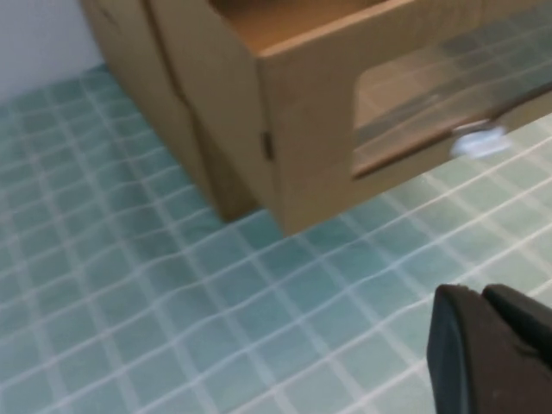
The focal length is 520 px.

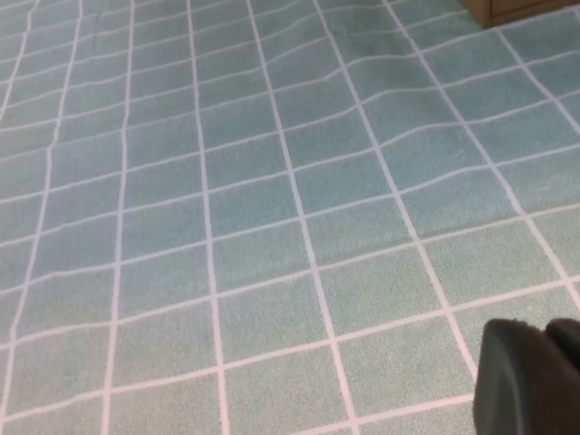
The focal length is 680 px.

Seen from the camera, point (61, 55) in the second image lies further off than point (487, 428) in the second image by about 412 mm.
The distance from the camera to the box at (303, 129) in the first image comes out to 252 mm.
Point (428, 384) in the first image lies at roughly 356 mm from the camera.
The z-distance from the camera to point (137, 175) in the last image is 377 mm.
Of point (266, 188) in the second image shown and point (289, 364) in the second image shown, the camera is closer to point (289, 364) in the second image shown.
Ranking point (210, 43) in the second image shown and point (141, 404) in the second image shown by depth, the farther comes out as point (210, 43) in the second image shown.
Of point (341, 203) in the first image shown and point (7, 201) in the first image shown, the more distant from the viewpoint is point (7, 201) in the first image shown.
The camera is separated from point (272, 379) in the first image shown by 372 mm.
